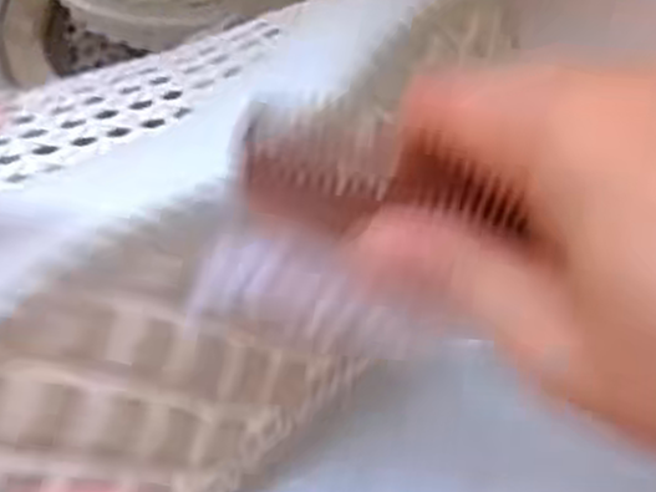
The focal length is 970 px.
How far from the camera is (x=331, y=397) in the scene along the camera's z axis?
12.26 inches

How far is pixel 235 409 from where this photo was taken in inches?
11.01

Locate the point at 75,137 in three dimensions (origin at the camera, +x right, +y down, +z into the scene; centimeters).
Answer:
(-6.7, -3.1, 29.7)

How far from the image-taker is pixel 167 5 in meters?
0.368

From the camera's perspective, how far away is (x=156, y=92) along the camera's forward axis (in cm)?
31.1

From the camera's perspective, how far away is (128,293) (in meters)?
0.244

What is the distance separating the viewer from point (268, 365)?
285 mm

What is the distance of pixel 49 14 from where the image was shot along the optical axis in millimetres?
439

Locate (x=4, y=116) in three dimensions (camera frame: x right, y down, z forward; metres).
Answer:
(-0.086, -0.037, 0.303)

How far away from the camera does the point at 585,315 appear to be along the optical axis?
167 millimetres

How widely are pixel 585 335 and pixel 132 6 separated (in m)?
0.253

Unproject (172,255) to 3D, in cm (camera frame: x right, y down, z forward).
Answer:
(-3.4, 0.2, 24.7)

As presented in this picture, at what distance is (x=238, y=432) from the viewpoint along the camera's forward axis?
281mm
